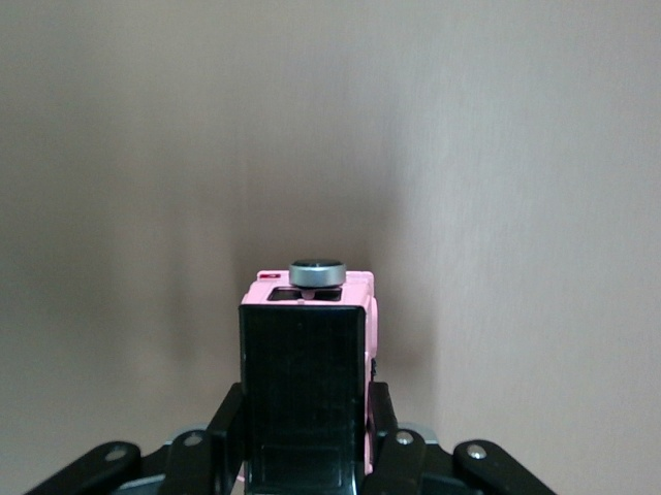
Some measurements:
Question: What distance is the spot at pixel (x=592, y=341) from the camera at?
Answer: 167 mm.

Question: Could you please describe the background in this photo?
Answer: The background is a plain, greyish-beige surface with some soft, blurry shadows or reflections.

Question: Depth check: is the spot at pixel (x=416, y=404) in front of the small grey round disc at (x=317, y=272) from the camera's point of view?
Answer: No.

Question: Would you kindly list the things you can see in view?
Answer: I can see a pink and black device with a silver and black round piece on top, black arms with metal screws, and a plain greyish surface.

Question: Are the camera and the spot at pixel (x=512, y=384) separated by more than 400 mm?
Answer: No.

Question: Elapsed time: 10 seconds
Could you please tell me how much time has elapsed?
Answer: The elapsed time is 10 seconds.

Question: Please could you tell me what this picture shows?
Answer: The picture shows a pink device with a dark glossy panel and a silver-rimmed round piece on top, flanked by black mechanical arms in front of a plain greyish surface.

